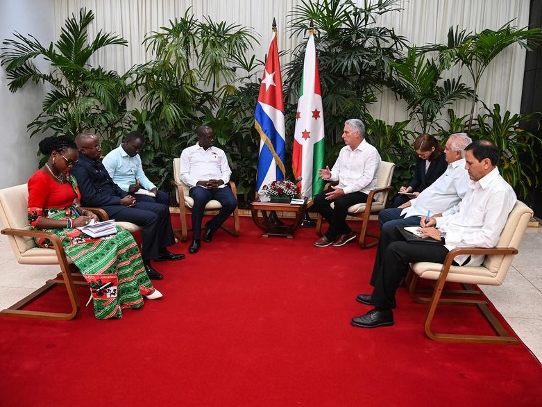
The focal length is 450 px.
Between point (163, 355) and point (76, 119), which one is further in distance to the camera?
point (76, 119)

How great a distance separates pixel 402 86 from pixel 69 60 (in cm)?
455

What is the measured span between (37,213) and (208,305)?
54.5 inches

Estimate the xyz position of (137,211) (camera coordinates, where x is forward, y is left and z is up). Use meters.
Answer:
(4.01, 1.19, -0.07)

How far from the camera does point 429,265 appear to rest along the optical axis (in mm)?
2973

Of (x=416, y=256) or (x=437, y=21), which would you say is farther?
(x=437, y=21)

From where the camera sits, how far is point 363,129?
4.97 m

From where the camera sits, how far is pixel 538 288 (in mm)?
3811

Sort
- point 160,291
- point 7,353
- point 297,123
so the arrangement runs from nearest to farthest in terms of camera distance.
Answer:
point 7,353 < point 160,291 < point 297,123

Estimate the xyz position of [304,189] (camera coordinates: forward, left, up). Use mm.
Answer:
(5781, -428, 183)

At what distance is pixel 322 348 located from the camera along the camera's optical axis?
2.82 metres

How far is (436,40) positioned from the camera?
625cm

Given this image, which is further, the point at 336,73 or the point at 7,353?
the point at 336,73

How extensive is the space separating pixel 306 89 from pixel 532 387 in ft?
13.7

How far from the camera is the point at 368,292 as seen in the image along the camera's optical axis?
3.71 meters

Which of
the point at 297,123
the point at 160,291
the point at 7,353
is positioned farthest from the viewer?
the point at 297,123

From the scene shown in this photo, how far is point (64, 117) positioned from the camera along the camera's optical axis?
6453 millimetres

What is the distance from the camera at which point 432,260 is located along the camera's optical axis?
9.86 feet

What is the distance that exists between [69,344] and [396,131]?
15.2 feet

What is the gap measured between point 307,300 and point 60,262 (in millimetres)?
1822

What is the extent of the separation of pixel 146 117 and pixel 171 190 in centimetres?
108

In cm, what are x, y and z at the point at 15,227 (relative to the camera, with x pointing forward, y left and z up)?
(316, 180, -17)

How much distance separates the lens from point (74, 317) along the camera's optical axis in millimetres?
3147
